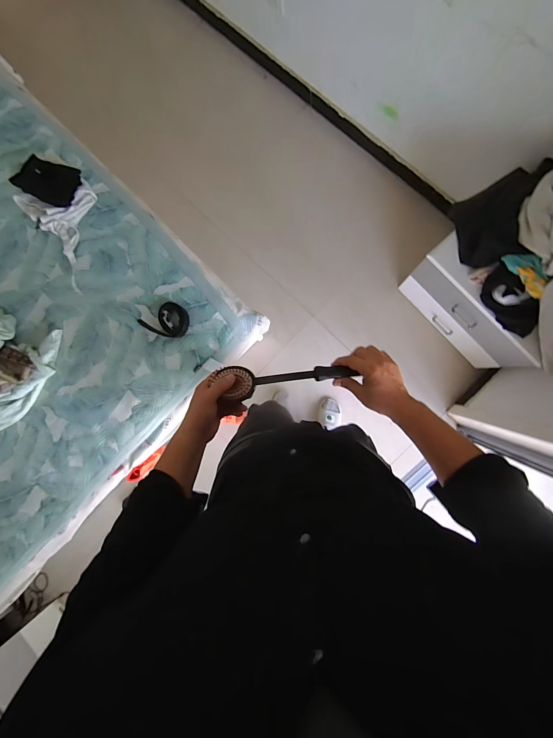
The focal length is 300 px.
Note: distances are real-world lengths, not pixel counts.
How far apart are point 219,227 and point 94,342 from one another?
95.4cm

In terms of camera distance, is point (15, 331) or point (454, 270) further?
point (15, 331)

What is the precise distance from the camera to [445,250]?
1.021m

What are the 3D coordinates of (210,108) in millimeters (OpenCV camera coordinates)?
(-382, -1500, 1731)

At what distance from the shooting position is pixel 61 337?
4.017 ft

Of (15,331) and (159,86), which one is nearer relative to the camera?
(15,331)

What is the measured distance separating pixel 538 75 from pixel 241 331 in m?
1.104

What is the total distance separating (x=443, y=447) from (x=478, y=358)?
40.39 inches

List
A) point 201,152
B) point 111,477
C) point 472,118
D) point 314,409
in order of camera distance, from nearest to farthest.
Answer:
point 472,118 → point 111,477 → point 314,409 → point 201,152

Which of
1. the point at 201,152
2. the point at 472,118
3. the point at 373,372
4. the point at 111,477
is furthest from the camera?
the point at 201,152

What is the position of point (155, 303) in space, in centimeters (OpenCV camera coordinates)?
(-46.8, -25.2, 116.2)

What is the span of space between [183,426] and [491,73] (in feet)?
4.173

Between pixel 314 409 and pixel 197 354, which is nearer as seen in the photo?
pixel 197 354

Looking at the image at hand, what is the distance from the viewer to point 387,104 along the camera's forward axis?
1195 millimetres

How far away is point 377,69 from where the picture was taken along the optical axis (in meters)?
1.126

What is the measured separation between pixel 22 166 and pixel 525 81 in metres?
1.735

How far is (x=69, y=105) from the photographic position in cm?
190.3

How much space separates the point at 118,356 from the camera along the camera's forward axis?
3.923 ft

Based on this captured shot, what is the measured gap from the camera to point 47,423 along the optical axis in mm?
1230

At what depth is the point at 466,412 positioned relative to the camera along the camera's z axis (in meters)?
1.375

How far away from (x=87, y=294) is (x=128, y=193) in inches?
18.32

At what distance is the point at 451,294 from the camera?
109.3 centimetres

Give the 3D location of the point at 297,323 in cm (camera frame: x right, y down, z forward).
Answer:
(11.2, -23.8, 157.3)
